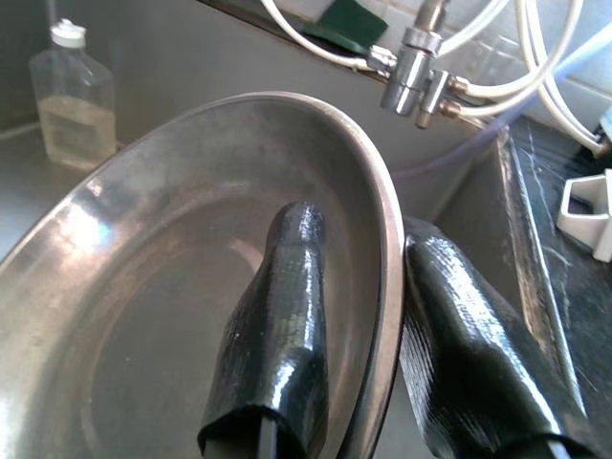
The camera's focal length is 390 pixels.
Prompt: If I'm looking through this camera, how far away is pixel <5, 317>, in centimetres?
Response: 17.6 centimetres

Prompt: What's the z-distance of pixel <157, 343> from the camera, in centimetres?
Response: 16.4 centimetres

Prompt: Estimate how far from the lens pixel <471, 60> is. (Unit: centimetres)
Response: 35.7 centimetres

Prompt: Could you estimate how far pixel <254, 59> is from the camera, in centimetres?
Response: 39.4 centimetres

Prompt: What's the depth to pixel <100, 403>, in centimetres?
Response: 15.9 centimetres

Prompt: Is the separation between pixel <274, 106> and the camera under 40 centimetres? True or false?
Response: True

